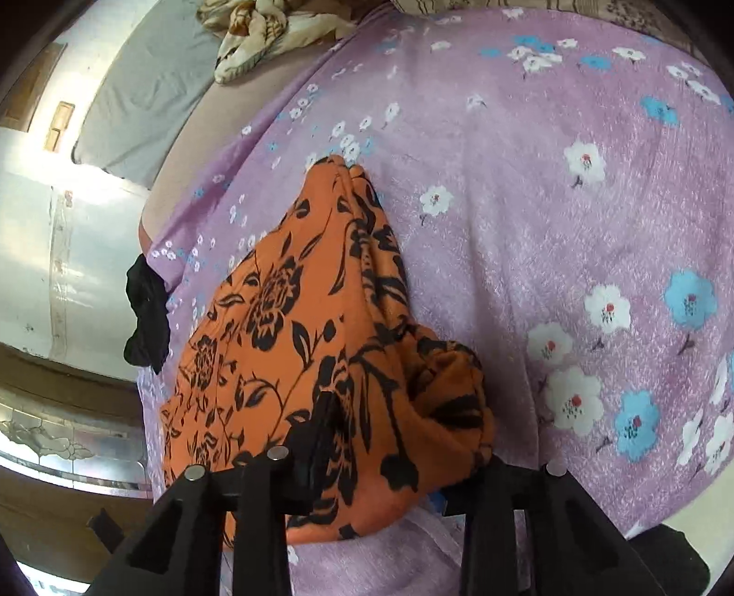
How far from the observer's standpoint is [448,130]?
6.80 inches

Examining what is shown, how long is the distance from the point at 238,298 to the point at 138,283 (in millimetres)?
697

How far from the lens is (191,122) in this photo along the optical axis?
1.601 feet

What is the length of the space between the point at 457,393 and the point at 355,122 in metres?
0.30

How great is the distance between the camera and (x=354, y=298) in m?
0.13

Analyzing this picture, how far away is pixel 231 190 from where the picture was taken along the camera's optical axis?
50.2 centimetres

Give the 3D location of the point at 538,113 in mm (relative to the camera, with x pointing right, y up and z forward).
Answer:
(105, 118, 126)

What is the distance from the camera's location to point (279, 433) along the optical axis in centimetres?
15.1

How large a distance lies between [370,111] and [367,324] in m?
0.26

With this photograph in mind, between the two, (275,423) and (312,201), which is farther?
(312,201)

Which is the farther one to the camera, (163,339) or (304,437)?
(163,339)

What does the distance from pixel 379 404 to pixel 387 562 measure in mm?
105

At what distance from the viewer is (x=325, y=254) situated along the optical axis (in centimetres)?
17.5

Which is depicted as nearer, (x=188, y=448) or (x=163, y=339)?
(x=188, y=448)

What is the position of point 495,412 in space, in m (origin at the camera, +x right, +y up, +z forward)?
(0.052, -0.045, 0.100)

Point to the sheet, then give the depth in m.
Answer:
(574, 228), 0.100 m

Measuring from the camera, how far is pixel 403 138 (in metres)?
0.20

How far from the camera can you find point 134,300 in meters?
0.70
